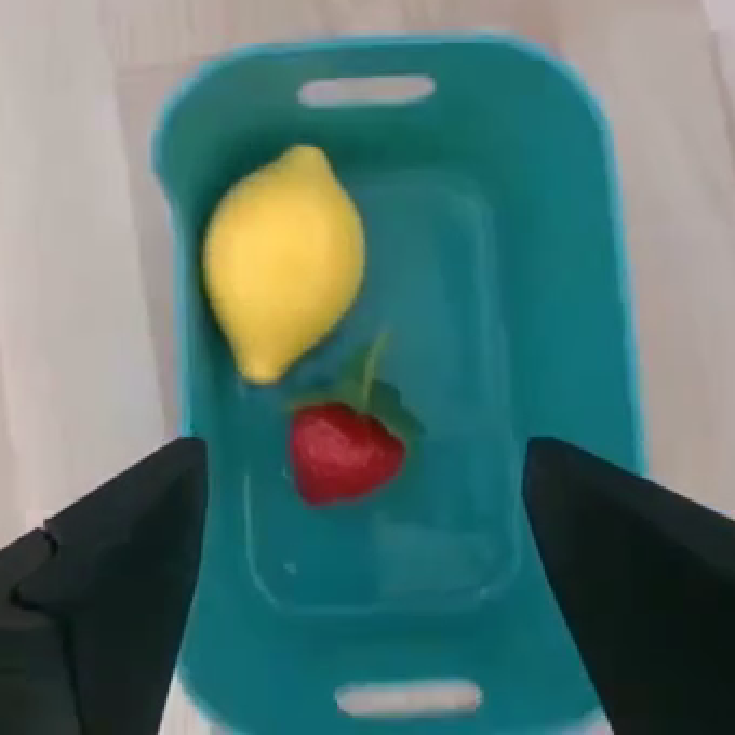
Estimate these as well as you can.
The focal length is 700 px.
Distance between end-effector fingertips and the small red strawberry @ <353, 431>, in cm?
approx 7.1 centimetres
I'm teleoperating. How do I nudge the gripper in its own frame to get to the yellow lemon-shaped toy, in cm?
Move 1.6 centimetres to the left, 2.3 centimetres up and 7.7 centimetres forward.
